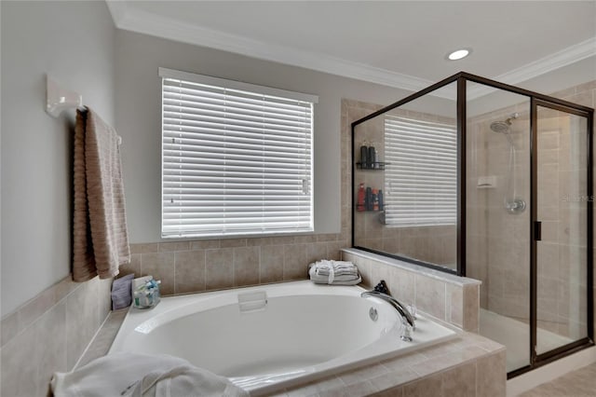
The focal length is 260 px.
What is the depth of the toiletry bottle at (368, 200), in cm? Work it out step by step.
Edge pixels: (368, 187), (368, 211)
Real size ≈ 21.5 cm
Size in the image = 211 − 187 = 24 px
Depth = focal length × real size ÷ size in the image = 260 × 21.5 ÷ 24 = 232.9 cm
